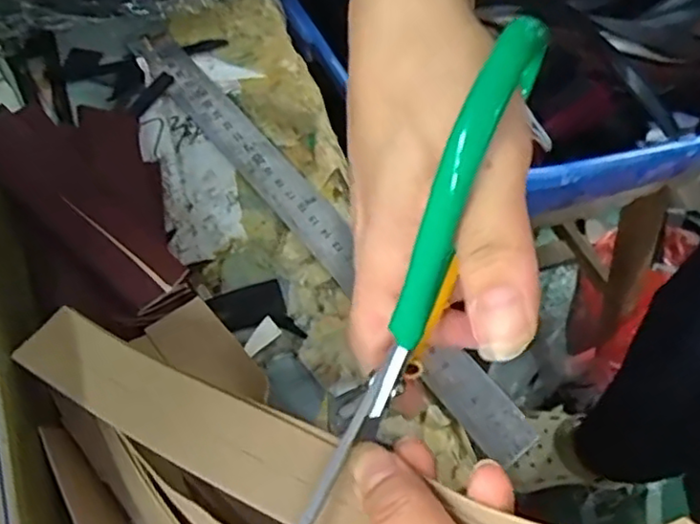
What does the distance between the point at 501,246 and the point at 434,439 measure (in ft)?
0.452

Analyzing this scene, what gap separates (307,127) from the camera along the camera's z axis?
1.186ft

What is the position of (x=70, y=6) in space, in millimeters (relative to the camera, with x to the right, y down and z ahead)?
(-161, -147, 371)

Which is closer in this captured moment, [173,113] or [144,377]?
[144,377]

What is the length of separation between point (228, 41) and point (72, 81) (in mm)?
92

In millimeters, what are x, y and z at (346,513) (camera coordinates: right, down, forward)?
(-1, 74, 190)

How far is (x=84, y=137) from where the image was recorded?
320mm

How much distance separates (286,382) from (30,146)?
0.525 feet

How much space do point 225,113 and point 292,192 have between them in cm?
6.5

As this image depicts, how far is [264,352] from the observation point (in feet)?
0.959

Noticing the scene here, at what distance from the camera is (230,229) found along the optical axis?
0.327 meters

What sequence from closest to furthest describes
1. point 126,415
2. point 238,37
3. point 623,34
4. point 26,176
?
point 126,415, point 26,176, point 238,37, point 623,34

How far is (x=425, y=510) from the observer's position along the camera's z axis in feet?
0.562

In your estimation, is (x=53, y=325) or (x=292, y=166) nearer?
(x=53, y=325)

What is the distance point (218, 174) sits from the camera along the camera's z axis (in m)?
0.341

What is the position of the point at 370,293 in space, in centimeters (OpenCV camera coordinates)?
(0.7, 1.0, 21.3)

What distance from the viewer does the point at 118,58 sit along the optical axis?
0.372m

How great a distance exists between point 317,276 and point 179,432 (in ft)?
0.389

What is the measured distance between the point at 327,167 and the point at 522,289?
20.1 cm

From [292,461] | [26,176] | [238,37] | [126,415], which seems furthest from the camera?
[238,37]

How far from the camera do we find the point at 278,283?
1.017ft

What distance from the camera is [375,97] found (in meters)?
0.196

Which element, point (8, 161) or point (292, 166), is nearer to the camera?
point (8, 161)
